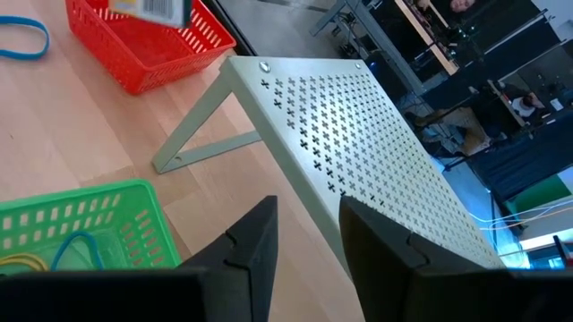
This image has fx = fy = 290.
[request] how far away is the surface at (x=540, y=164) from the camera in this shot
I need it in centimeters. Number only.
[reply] 356.9
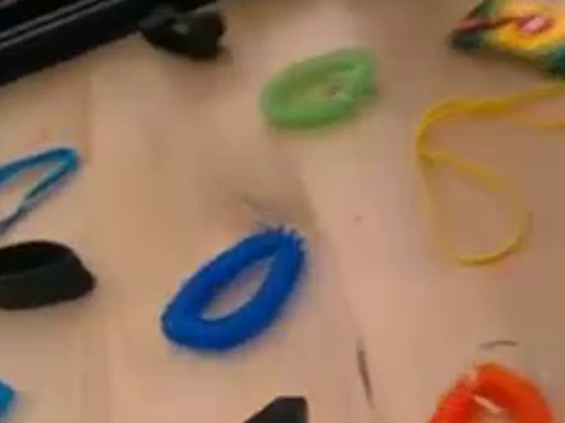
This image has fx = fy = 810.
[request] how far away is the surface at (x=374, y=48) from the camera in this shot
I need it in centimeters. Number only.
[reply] 40.1
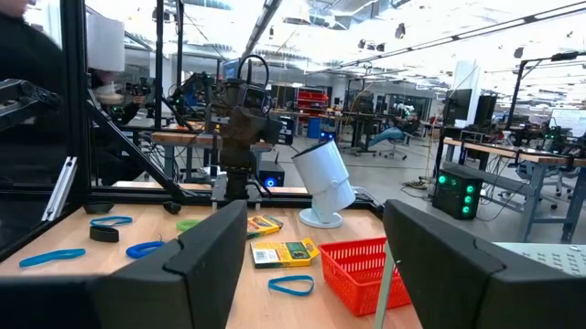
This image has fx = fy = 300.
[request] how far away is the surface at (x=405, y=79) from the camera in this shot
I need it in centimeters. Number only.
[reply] 520.5
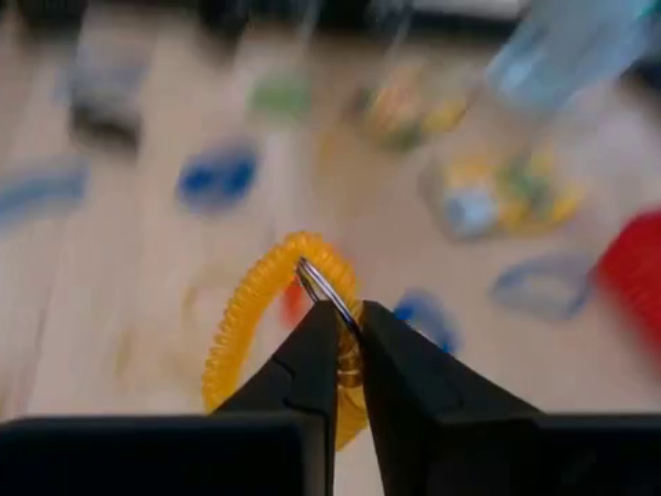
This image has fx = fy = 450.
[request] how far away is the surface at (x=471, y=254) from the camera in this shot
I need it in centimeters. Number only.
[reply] 35.7
